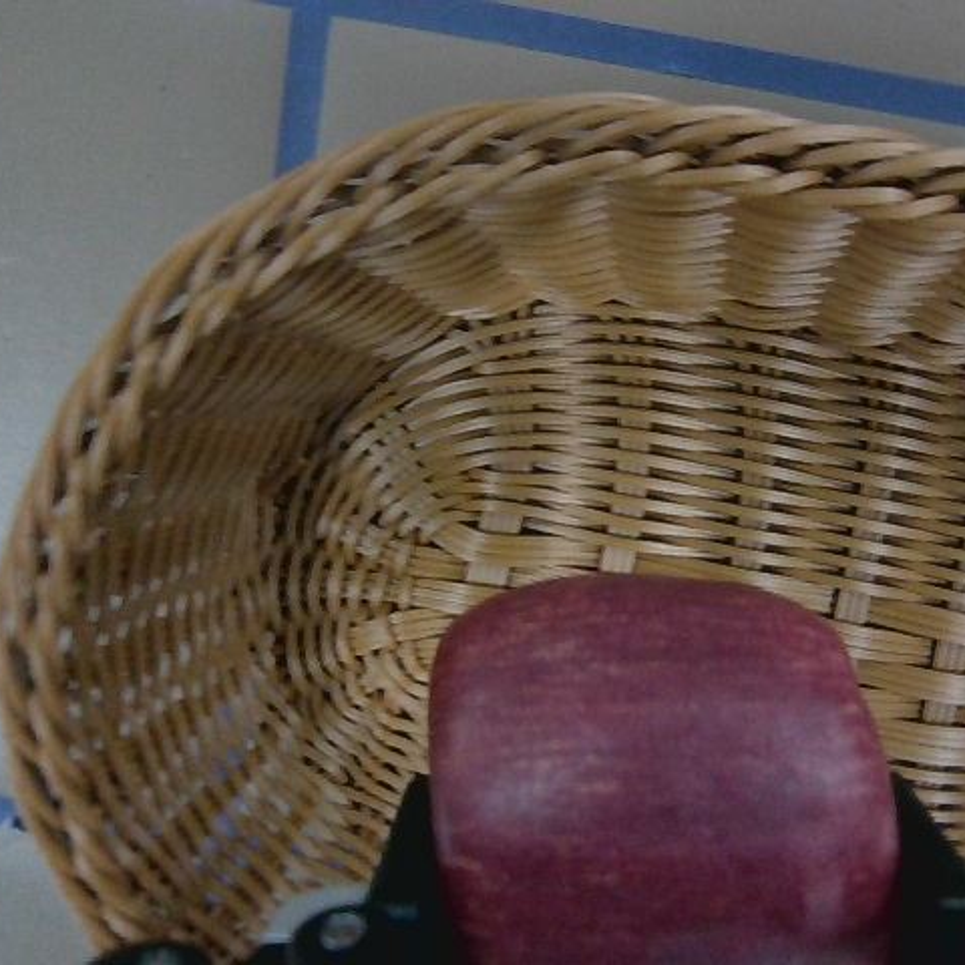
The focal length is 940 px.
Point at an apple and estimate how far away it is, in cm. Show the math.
Pixel: (658, 783)
Endpoints: (431, 769), (887, 769)
Apparent size = 887 - 431 = 456 px
Actual size ≈ 7.1 cm
Depth = focal length × actual size / apparent size = 940 × 7.1 / 456 = 14.6 cm
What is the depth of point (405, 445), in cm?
24.4
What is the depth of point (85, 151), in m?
0.245
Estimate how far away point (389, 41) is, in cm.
24.1
